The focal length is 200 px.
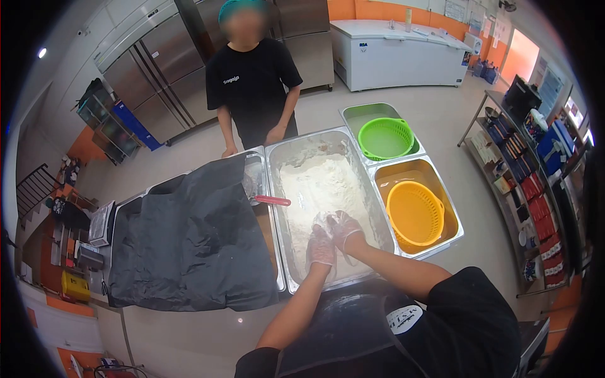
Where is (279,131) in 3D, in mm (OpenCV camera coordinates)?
(-120, -337, 982)

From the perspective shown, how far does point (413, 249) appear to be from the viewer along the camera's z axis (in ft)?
1.812

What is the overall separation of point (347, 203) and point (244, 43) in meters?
0.804

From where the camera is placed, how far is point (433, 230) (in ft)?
1.789

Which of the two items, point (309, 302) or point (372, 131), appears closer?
point (309, 302)

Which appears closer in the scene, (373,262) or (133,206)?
(373,262)

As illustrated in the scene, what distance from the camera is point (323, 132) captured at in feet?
2.352

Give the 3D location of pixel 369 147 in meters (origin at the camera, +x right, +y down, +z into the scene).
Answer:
(0.299, -0.213, 0.812)

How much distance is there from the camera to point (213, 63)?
660 millimetres

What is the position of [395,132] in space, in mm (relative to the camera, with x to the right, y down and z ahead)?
(409, -279, 760)

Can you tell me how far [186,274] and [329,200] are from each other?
1.935ft

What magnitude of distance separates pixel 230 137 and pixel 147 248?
26.70 inches

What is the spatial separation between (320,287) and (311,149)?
0.525 meters

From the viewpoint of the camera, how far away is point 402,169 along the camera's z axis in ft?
2.473

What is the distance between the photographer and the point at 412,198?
598 mm

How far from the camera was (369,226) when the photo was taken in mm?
666

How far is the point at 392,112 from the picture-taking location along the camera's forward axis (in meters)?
0.741

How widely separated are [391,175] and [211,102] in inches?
35.37

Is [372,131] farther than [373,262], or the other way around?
[372,131]

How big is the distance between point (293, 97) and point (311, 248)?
32.06 inches

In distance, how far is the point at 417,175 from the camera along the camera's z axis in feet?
2.174
